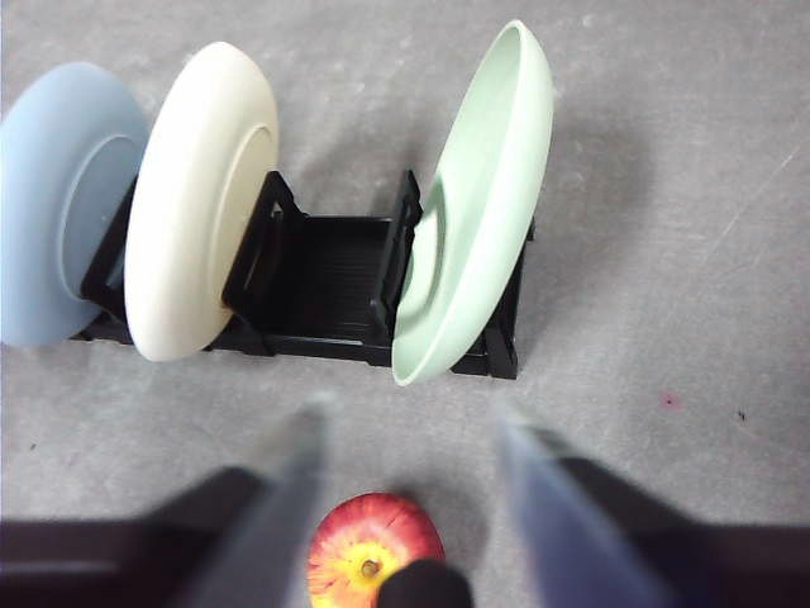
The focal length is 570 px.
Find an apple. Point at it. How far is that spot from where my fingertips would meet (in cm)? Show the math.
Where the fingertips would meet: pixel (414, 412), depth ~ 13.4 cm
Apple: pixel (362, 546), depth ~ 28.8 cm
Ahead = object depth - fingertip depth = 28.8 - 13.4 = 15.4 cm
Right of the fingertips ~ -2.6 cm
Down from the fingertips ~ 9.7 cm
Total distance = sqrt(ahead**2 + right**2 + down**2) = sqrt(15.4**2 + (-2.6)**2 + 9.7**2) = 18.4 cm
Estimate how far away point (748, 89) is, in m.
0.422
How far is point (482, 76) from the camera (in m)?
0.350
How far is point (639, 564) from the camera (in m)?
0.069
